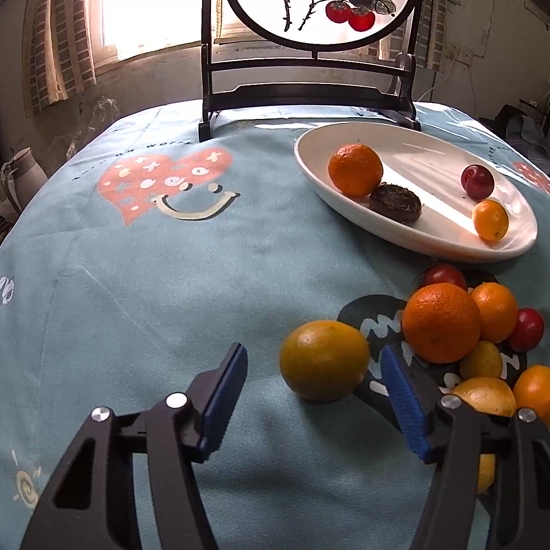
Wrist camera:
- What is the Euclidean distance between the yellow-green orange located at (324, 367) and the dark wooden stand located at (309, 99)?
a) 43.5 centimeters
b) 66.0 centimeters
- a
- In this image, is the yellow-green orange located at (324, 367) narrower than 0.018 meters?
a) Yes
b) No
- b
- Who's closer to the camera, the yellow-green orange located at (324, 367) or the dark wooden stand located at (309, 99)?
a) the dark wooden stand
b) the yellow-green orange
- b
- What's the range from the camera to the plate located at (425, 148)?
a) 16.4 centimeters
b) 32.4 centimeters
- b
